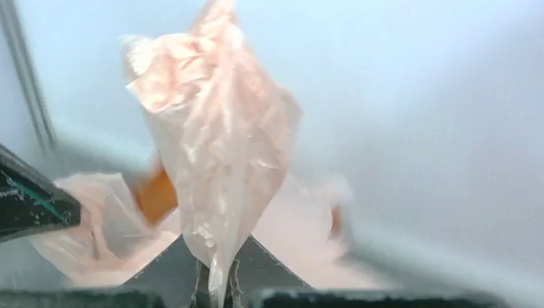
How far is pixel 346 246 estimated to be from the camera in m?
0.738

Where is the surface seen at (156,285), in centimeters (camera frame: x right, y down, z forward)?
(-2.0, 2.3, 7.5)

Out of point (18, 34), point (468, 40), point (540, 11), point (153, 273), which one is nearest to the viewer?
point (153, 273)

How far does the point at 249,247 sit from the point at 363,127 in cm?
59.0

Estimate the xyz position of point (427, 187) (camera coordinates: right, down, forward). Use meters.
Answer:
(0.225, 0.050, 0.683)

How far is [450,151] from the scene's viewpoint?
63.9 cm

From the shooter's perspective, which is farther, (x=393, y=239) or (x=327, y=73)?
(x=393, y=239)

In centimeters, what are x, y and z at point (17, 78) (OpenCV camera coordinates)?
(-54.8, -16.2, 90.1)

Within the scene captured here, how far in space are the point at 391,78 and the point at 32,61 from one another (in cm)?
71.4

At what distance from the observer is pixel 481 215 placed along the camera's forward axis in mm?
671

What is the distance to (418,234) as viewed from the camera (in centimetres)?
73.2

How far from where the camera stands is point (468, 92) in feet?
1.925

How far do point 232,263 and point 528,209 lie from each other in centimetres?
65.5

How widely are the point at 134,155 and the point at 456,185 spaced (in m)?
0.591

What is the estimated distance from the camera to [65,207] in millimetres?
222

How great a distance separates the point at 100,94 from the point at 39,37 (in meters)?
0.165

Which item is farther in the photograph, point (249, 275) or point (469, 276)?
point (469, 276)

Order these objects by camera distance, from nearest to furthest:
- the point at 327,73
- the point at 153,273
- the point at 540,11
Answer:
the point at 153,273 < the point at 540,11 < the point at 327,73

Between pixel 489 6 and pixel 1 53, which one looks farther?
pixel 1 53

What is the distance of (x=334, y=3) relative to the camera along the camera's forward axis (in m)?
0.590

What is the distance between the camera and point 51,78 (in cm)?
88.4

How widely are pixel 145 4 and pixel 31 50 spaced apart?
0.332 m

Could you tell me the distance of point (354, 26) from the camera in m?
0.596
